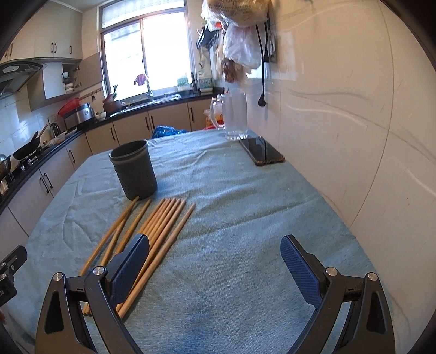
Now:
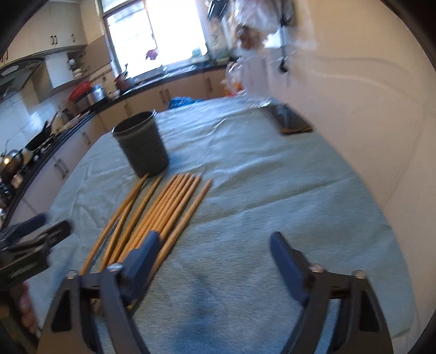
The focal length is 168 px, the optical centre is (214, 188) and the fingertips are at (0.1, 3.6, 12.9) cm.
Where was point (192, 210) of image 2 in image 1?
[179, 228]
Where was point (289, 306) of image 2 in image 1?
[265, 302]
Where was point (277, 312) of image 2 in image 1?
[255, 307]
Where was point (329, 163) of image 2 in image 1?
[297, 188]
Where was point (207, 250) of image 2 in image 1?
[193, 260]
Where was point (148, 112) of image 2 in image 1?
[142, 141]
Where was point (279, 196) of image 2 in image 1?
[253, 216]
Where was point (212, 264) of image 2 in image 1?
[197, 270]
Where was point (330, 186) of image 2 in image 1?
[297, 207]
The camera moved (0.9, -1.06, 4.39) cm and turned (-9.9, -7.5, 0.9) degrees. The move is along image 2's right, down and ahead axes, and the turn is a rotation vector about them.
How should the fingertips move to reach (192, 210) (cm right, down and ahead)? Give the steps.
Same point in image 1: (179, 228)
Lens distortion: too large to triangulate
Depth ≈ 21.1 cm
Right of the camera = (x - centre x) * depth / focal length = (192 - 214) * 21.1 / 168 = -2.8 cm
Down from the camera = (y - centre y) * depth / focal length = (210 - 188) * 21.1 / 168 = 2.8 cm
From the fingertips = (right, down, depth) - fingertips = (-2.8, 2.8, 21.1) - (0.1, 3.6, 12.9) = (-2.9, -0.8, 8.2) cm
Is that point where the fingertips would close? no
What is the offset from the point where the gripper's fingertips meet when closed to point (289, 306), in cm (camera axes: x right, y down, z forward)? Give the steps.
Same point in image 1: (265, 302)
Lens distortion: too large to triangulate
Depth ≈ 11.2 cm
Right of the camera ≈ 6.8 cm
Down from the camera ≈ 10.7 cm
From the fingertips = (right, down, depth) - fingertips = (6.8, 10.7, 11.2) - (0.1, 3.6, 12.9) = (6.7, 7.1, -1.7) cm
Is that point where the fingertips would close? no
